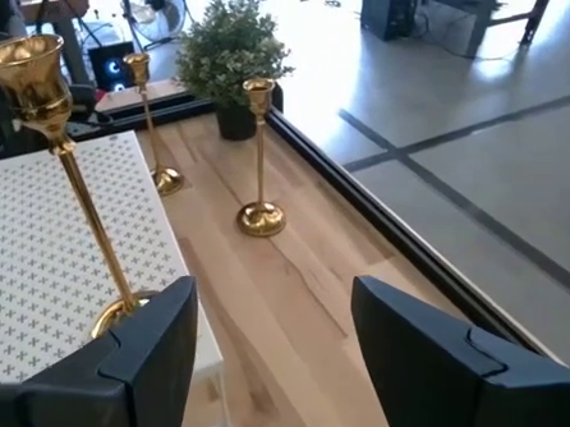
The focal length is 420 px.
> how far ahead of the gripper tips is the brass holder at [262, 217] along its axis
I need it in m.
0.426 meters
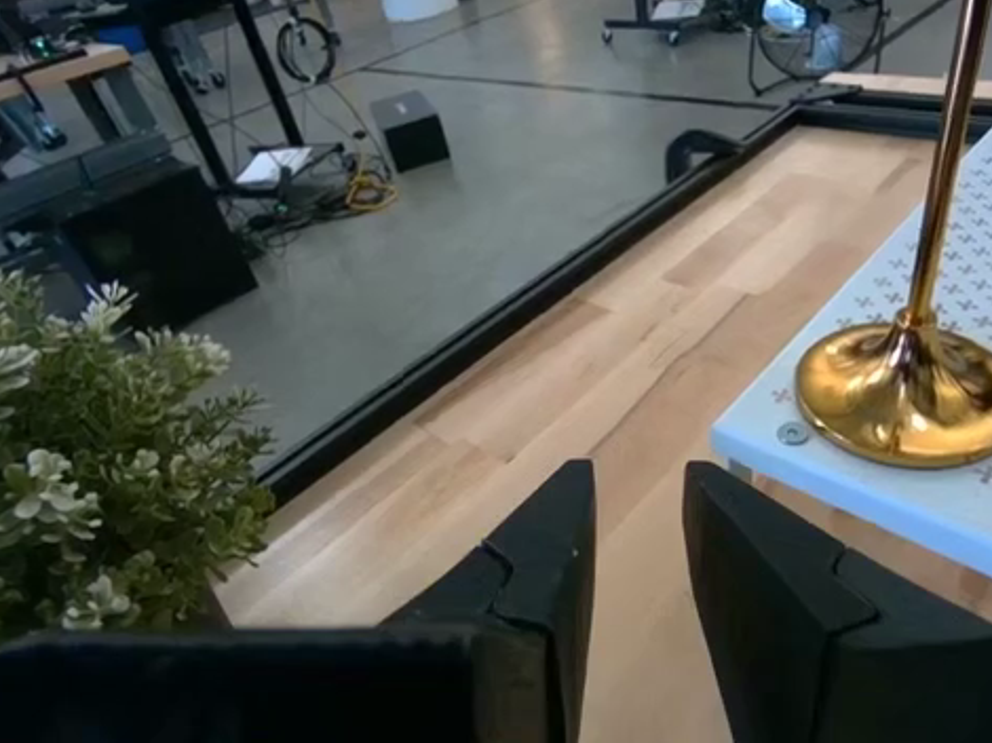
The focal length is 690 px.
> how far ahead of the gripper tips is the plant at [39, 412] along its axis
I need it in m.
0.125 meters
